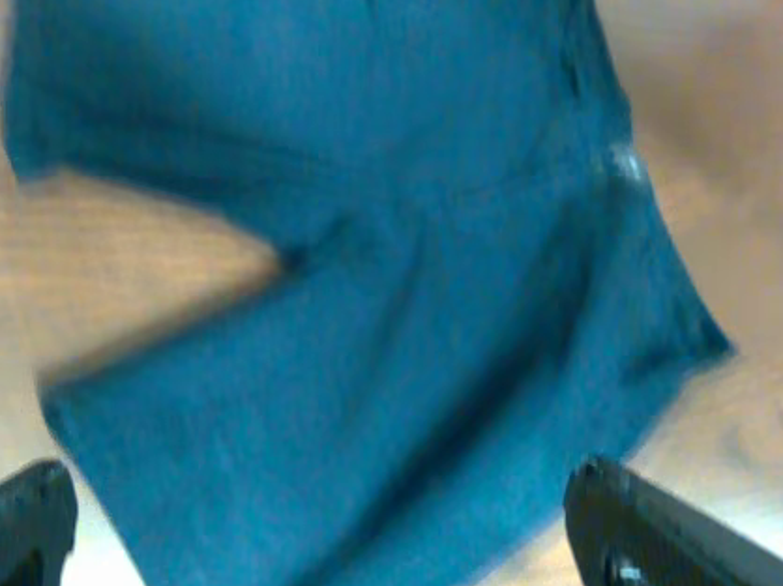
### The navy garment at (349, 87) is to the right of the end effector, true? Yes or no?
Yes

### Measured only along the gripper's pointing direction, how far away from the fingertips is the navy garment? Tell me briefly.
39.6 centimeters more.

